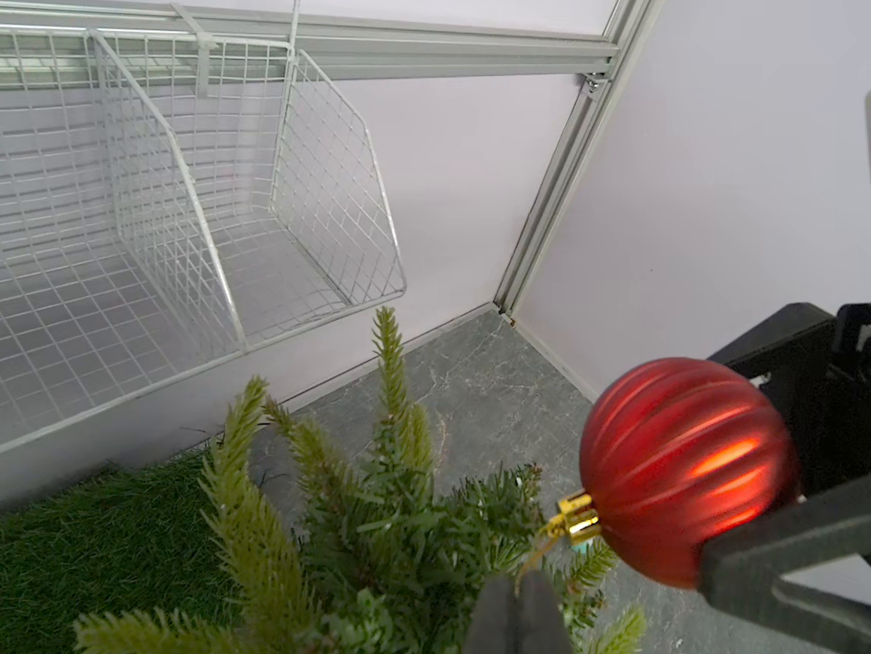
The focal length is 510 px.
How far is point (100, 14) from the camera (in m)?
0.259
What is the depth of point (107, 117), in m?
0.302
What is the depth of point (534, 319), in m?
0.863
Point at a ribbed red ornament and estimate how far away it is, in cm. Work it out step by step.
Location: (686, 456)
Opposite edges: (601, 532), (758, 389)
Apparent span = sqrt((758 - 601)^2 + (532 - 389)^2) = 212 px
True span ≈ 5.1 cm
Distance from the camera = focal length * true span / apparent span = 510 * 5.1 / 212 = 12.3 cm
